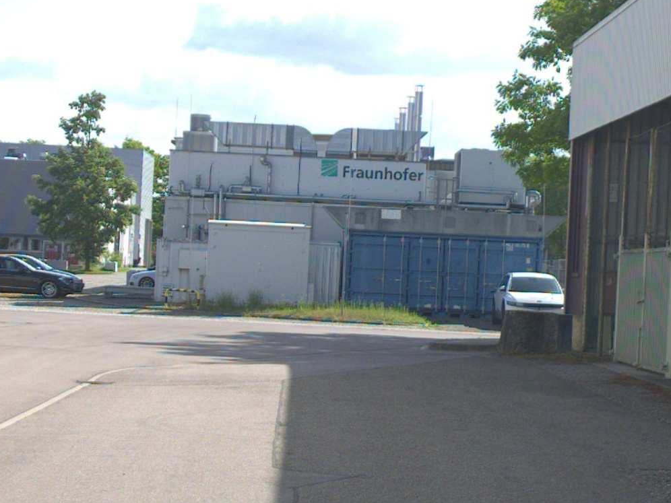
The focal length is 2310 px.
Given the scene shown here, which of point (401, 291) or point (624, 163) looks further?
point (401, 291)

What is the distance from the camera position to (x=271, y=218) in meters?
76.7

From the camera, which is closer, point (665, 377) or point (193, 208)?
point (665, 377)

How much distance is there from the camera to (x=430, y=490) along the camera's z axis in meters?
15.9

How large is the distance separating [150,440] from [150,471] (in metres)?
2.93

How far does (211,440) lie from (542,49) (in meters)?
34.4

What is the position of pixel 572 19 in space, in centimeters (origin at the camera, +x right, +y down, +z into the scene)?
(524, -510, 5137)

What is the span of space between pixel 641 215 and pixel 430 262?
28.6 m

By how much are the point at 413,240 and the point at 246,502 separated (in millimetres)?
56076

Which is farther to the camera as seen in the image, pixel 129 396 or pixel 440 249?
pixel 440 249

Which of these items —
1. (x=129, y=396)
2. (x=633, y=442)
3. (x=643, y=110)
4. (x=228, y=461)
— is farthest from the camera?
(x=643, y=110)

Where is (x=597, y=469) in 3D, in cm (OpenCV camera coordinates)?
(203, 168, 1791)

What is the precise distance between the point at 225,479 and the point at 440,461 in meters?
2.42

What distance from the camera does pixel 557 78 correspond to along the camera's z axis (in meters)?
52.5

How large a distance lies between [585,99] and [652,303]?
538 inches

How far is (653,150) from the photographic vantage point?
42.4 m

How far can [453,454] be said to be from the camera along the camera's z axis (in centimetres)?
1892

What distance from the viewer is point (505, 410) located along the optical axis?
25402 millimetres

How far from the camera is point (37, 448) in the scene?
18.7 m

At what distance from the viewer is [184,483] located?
16.0 metres

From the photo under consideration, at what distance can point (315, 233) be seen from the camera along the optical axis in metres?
70.2

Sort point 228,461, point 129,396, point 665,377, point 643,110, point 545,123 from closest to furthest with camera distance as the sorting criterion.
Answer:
point 228,461 < point 129,396 < point 665,377 < point 643,110 < point 545,123

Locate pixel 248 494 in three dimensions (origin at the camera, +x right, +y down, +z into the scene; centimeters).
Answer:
(-58, 161, 1539)
